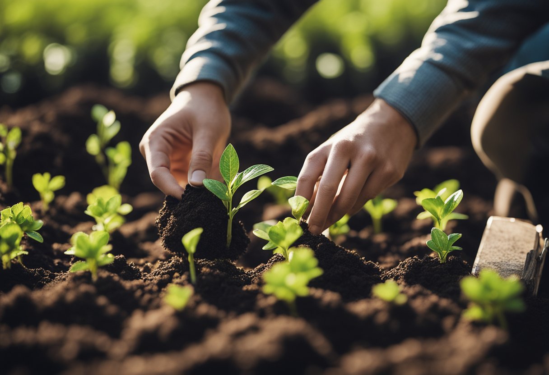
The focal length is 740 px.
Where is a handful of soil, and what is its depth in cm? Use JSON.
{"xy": [203, 218], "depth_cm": 76.4}
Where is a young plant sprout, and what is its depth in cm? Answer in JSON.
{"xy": [233, 185], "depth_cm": 75.4}
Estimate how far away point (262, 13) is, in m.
0.977
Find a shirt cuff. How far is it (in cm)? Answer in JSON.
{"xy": [421, 95], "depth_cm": 83.6}
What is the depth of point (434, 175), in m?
1.116
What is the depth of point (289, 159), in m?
1.136
